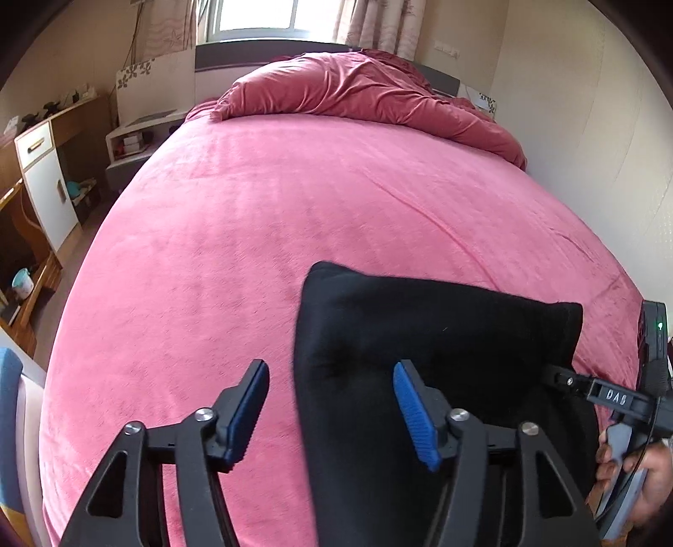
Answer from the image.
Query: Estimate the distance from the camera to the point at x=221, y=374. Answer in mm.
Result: About 175 mm
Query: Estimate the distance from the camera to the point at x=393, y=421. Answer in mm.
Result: About 133 mm
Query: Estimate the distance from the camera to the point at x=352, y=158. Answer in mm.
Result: About 487 mm
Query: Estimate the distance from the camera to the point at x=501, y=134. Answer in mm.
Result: About 981 mm
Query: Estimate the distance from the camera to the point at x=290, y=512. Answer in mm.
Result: About 121 mm
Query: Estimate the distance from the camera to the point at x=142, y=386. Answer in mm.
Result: About 157 mm
